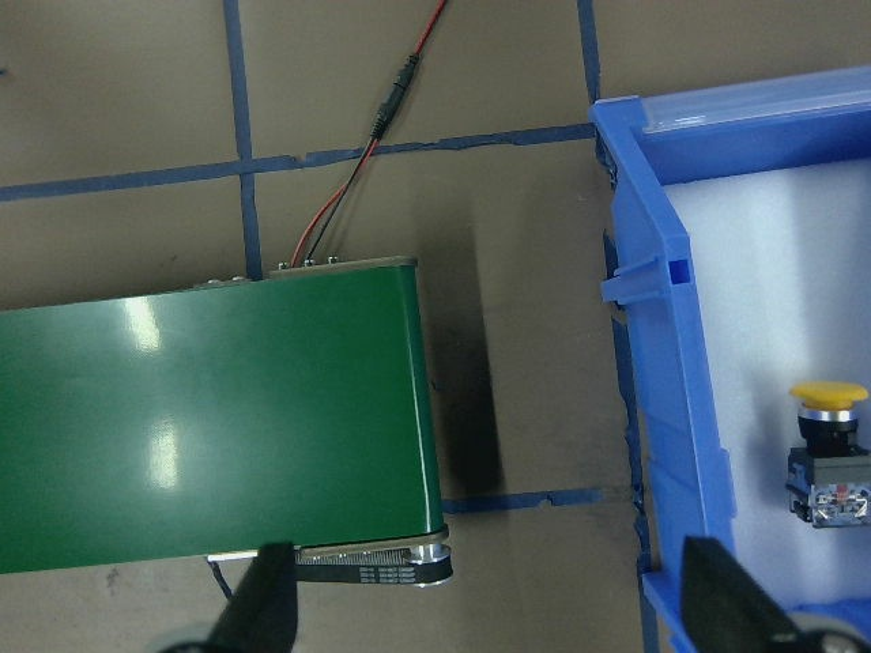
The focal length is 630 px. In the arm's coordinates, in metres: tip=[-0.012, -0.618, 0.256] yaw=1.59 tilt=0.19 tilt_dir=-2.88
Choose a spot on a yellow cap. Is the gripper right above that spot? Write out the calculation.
Yellow cap: pixel (821, 395)
Where the gripper would land: (476, 444)
Gap right in the image ≈ 0.190 m
Gap up in the image ≈ 0.030 m
Image right, in the arm's axes = (cos(yaw), sin(yaw)) = (cos(1.59), sin(1.59)) = (-0.019, 1.000)
Image up, in the arm's axes = (-sin(yaw), cos(yaw)) = (-1.000, -0.019)
Move = gap right × image right + gap up × image up = 0.190 × (-0.019, 1.000) + 0.030 × (-1.000, -0.019) = (-0.034, 0.189) m
New position = tip + move = (-0.012, -0.618) + (-0.034, 0.189) = (-0.046, -0.429) m
Length of the move = √((-0.034)² + 0.189²) = 0.192 m
Lined up (within 0.02 m)? 0.192 ≥ 0.02, so no
